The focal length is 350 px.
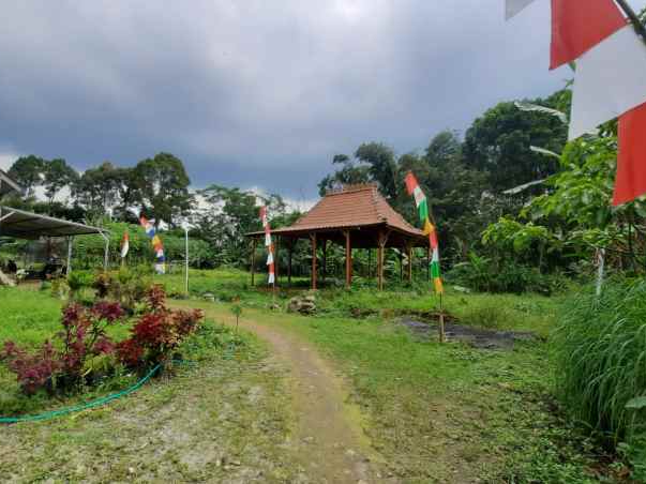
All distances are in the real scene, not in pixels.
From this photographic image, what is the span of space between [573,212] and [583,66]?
175 centimetres

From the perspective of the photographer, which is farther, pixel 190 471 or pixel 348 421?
pixel 348 421

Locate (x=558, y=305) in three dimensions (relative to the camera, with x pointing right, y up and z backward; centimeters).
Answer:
(241, -66, -387)

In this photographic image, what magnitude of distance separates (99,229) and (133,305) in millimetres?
7819

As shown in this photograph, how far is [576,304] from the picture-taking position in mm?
3259

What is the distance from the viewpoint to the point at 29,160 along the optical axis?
37.8m

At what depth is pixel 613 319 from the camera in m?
2.67

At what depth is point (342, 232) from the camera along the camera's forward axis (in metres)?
11.8

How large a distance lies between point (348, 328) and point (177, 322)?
367 centimetres

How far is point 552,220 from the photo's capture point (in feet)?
50.6

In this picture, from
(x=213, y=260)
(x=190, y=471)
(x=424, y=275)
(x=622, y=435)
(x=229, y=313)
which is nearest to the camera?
(x=190, y=471)

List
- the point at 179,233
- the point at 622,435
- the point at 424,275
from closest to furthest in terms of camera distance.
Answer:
the point at 622,435, the point at 424,275, the point at 179,233

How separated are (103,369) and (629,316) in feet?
15.3

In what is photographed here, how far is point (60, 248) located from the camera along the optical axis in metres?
22.0

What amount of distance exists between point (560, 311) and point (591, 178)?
1.36 meters

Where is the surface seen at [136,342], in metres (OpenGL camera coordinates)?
(-2.05, -1.10, -3.70)

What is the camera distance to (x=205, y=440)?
2477 mm

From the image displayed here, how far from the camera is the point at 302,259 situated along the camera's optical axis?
20779 millimetres

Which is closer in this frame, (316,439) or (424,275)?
(316,439)

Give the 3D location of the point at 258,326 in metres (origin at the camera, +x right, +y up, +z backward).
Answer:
(-1.30, -1.67, -6.91)

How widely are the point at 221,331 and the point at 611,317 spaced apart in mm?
4985

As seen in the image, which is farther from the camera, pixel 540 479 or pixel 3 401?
pixel 3 401

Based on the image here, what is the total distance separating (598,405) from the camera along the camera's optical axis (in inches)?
103
